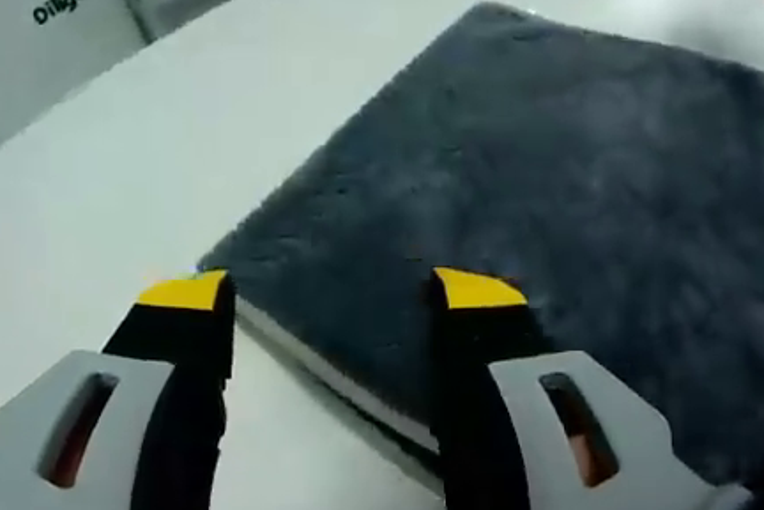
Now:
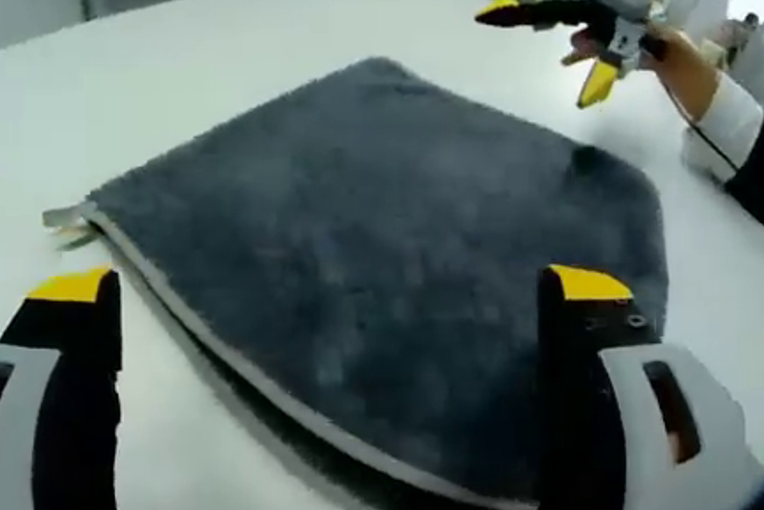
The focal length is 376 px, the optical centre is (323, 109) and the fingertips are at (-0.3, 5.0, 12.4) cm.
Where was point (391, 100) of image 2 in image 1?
[517, 50]
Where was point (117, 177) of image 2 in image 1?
[229, 234]
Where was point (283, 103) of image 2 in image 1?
[405, 82]
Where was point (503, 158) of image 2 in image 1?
[655, 96]
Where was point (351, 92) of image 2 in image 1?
[471, 52]
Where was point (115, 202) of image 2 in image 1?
[233, 265]
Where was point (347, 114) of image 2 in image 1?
[477, 78]
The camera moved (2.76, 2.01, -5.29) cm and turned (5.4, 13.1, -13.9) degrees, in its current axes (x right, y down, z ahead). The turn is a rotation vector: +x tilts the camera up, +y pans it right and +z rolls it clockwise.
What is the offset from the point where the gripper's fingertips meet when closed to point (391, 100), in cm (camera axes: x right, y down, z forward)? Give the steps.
Match in image 1: (517, 50)
Lens distortion: too large to triangulate
Depth by eye ~ 35.6 cm
Right of the camera ~ 6.6 cm
Down from the camera ~ -0.9 cm
Offset = (right, down, depth) - fingertips = (6.6, -0.9, 35.6) - (-0.3, 5.0, 12.4) = (6.9, -5.9, 23.2) cm
Would the fingertips close on that exact spot? no
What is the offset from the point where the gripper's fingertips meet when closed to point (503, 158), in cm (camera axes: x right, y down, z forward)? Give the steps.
Match in image 1: (655, 96)
Lens distortion: too large to triangulate
Depth by eye ~ 27.6 cm
Right of the camera ~ 14.5 cm
Down from the camera ~ 4.0 cm
Offset = (right, down, depth) - fingertips = (14.5, 4.0, 27.6) - (-0.3, 5.0, 12.4) = (14.8, -1.0, 15.2) cm
Would the fingertips close on that exact spot? no
